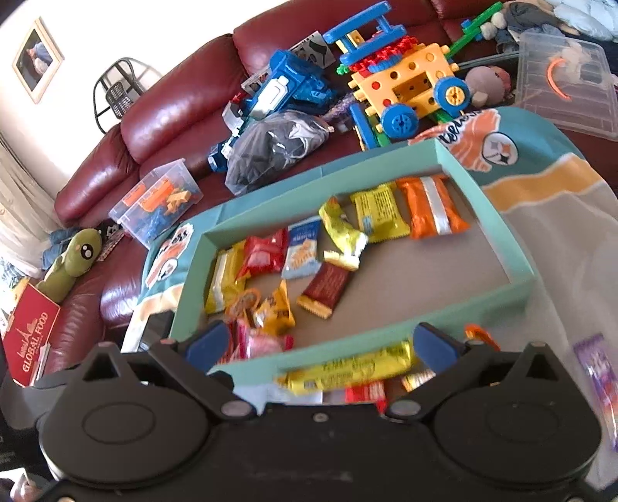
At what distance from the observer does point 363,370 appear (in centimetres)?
21.6

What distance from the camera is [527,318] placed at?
20.3 centimetres

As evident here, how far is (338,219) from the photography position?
0.357 metres

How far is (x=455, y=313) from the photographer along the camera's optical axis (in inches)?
7.54

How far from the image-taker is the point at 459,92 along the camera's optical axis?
1.357 ft

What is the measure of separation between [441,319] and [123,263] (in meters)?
1.052

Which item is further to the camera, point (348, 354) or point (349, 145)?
point (349, 145)

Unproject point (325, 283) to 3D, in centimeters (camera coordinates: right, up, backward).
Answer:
(0.7, -3.2, -31.9)

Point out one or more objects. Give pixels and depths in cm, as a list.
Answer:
- shallow teal box [499,240]: 23.5 cm
- pink packet [258,343]: 27.8 cm
- brown packet [326,287]: 31.6 cm
- long yellow packet [347,370]: 22.3 cm
- red sofa [174,112]: 96.8 cm

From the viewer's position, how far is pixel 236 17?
871 mm

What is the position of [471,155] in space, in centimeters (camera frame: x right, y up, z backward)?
(22.4, 14.7, -36.5)

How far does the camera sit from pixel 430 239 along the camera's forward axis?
12.04 inches

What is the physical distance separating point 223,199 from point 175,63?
0.914 m

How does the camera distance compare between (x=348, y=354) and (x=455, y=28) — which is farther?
(x=455, y=28)

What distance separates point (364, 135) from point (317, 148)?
17.2cm

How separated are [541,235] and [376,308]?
0.655 ft

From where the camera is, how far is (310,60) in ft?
2.450

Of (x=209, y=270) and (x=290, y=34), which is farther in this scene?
(x=290, y=34)
